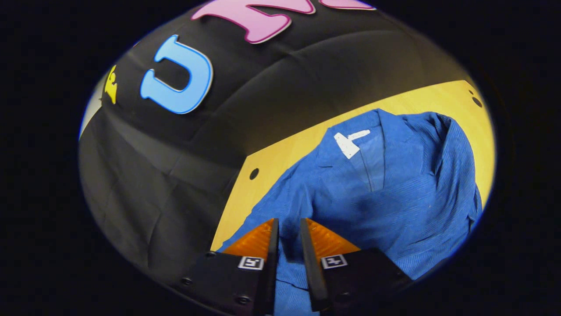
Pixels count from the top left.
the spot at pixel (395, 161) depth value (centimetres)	19.6
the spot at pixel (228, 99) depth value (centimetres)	36.7
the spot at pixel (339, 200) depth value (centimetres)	23.2
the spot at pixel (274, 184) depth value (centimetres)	38.9
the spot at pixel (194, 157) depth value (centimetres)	56.4
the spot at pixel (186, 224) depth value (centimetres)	73.7
